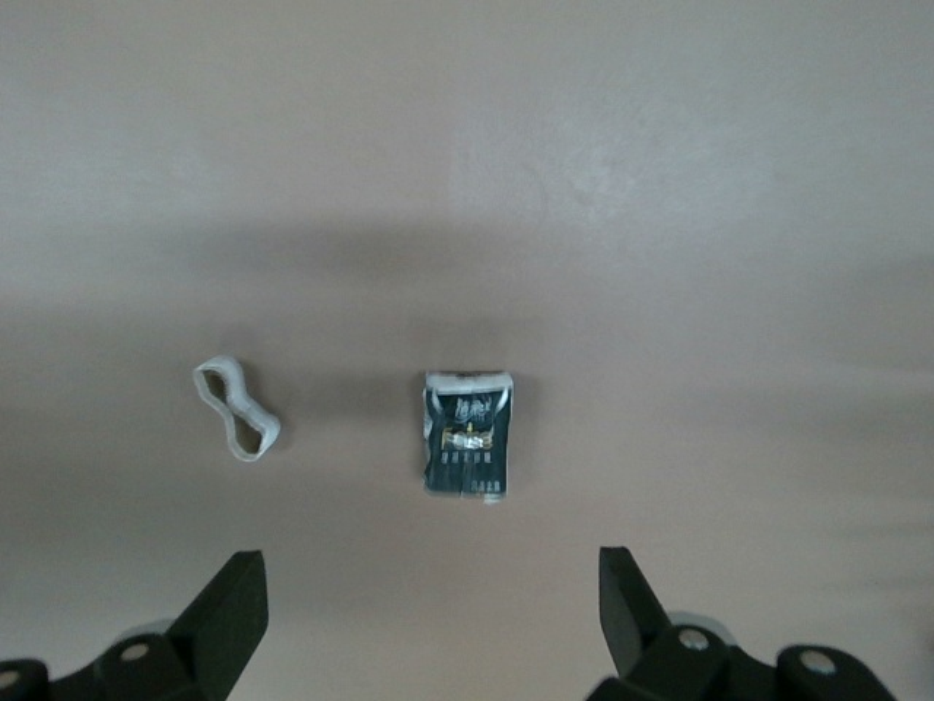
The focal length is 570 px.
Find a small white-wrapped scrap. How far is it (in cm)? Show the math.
Pixel: (251, 427)
Edge pixels: (206, 362), (265, 451)
Apparent span = √((265 − 206)² + (451 − 362)²) = 107 px
Actual span ≈ 6.9 cm
Distance from the camera = focal length × actual span ÷ apparent span = 570 × 6.9 ÷ 107 = 36.8 cm
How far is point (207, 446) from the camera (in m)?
0.392
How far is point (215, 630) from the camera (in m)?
0.119
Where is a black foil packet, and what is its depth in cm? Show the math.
Pixel: (469, 405)
Edge pixels: (468, 374), (468, 495)
Apparent span = 495 − 374 = 121 px
Actual span ≈ 7.8 cm
Distance from the camera = focal length × actual span ÷ apparent span = 570 × 7.8 ÷ 121 = 36.7 cm
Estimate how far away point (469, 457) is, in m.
0.357
